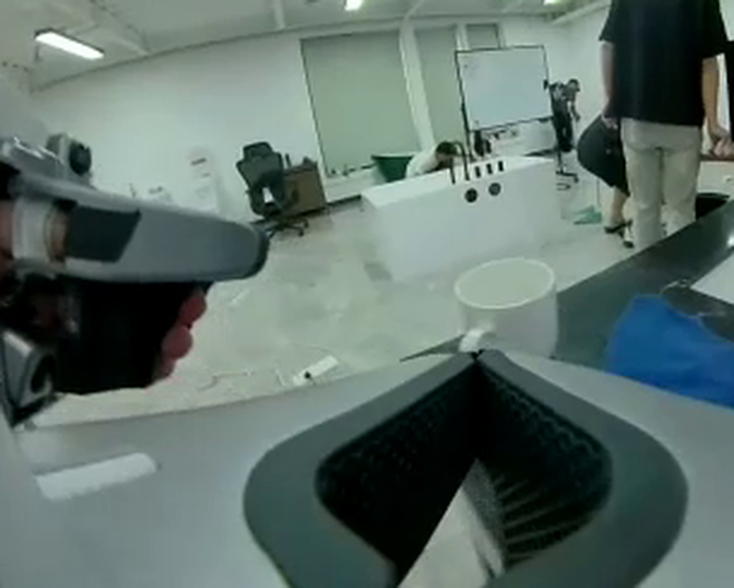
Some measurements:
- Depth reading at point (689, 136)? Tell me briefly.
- About 98 cm.
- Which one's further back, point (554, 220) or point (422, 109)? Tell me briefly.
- Point (422, 109) sits farther back.
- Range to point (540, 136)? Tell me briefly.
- It's about 487 cm away.
